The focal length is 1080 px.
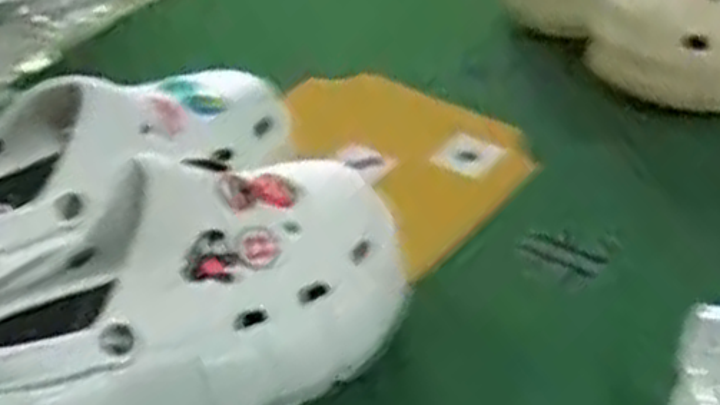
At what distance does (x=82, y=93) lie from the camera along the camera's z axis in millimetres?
632

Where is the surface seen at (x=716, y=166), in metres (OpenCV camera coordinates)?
(0.255, -0.026, 0.761)

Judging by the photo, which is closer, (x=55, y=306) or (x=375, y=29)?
(x=55, y=306)

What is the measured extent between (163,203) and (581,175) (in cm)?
30.1

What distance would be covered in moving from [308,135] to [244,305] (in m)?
0.226

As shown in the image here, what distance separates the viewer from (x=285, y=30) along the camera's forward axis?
46.51 inches

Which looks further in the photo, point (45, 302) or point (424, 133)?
point (424, 133)

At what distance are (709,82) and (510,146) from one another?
0.152 metres

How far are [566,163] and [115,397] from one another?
13.77 inches

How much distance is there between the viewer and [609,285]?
0.653m

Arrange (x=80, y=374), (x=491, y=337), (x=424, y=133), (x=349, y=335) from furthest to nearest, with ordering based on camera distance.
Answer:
(x=424, y=133)
(x=491, y=337)
(x=349, y=335)
(x=80, y=374)

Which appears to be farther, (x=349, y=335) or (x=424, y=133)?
(x=424, y=133)

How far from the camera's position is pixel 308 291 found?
0.567 m

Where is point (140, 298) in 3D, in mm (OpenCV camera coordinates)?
(-107, 47, 533)

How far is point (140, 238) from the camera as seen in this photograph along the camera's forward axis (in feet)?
1.802

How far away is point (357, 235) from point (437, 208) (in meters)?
0.167

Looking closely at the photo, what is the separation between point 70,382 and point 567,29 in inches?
19.10

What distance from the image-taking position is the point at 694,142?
77.5cm

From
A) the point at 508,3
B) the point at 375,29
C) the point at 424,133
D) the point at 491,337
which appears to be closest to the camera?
the point at 491,337

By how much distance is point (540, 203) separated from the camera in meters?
0.692

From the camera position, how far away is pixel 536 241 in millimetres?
660

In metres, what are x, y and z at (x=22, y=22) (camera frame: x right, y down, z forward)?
(-0.281, -0.151, 0.911)

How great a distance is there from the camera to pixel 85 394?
0.515 meters
